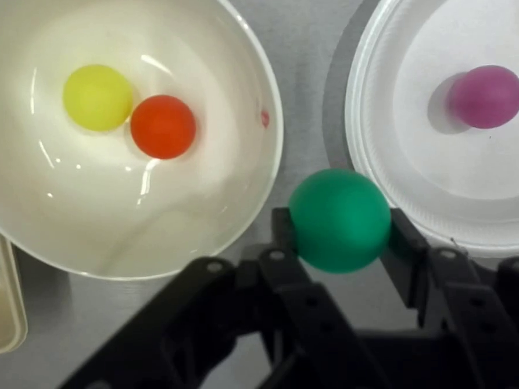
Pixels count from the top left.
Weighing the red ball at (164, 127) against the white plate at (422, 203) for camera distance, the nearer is the red ball.
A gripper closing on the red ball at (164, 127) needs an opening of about 3.9 centimetres.
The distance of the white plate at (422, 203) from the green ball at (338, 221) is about 18.1 centimetres.
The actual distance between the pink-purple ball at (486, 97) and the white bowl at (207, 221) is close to 18.3 centimetres.
